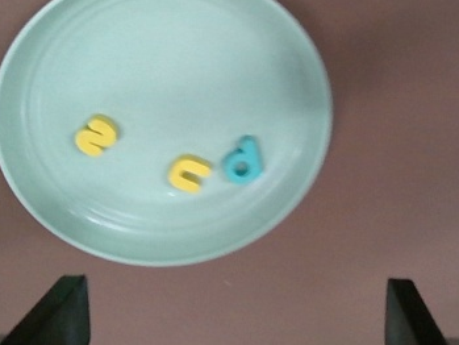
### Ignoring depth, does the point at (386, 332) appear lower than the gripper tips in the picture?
yes

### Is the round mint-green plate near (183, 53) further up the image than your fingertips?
yes

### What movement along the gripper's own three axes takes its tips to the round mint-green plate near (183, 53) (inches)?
left 2 inches; up 3 inches; forward 6 inches

